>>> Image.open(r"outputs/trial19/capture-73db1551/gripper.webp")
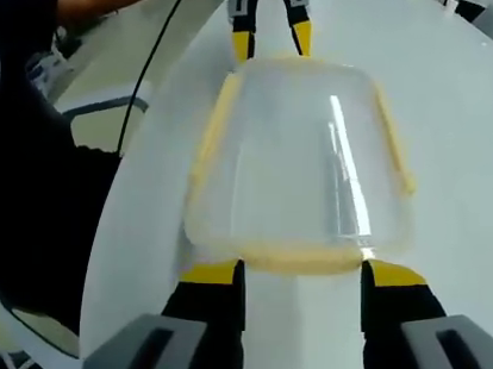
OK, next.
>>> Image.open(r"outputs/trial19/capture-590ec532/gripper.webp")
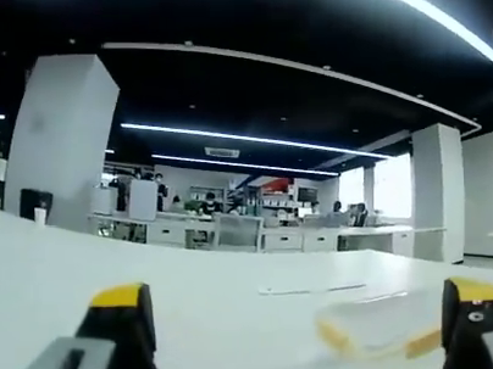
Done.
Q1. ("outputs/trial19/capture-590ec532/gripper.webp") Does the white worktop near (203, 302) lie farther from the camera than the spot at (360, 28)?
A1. Nope.

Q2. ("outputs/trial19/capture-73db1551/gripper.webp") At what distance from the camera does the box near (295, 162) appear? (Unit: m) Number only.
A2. 0.260

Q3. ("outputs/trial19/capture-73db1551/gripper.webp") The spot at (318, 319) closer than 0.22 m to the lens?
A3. Yep.

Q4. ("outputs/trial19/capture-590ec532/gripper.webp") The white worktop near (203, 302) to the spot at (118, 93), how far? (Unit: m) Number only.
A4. 4.084

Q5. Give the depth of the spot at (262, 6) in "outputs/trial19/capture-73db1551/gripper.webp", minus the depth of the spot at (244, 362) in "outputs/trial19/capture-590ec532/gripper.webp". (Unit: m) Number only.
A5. 0.311

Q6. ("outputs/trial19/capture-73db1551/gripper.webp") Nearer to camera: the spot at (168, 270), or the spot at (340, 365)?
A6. spot at (340, 365)

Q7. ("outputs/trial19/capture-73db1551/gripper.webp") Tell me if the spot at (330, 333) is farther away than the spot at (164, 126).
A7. Nope.

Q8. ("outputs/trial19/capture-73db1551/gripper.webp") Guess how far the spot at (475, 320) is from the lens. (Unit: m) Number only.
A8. 0.134

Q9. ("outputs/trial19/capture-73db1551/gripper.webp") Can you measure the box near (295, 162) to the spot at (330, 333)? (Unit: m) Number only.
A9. 0.172

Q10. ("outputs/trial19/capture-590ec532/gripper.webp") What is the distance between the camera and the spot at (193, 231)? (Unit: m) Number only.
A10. 2.560

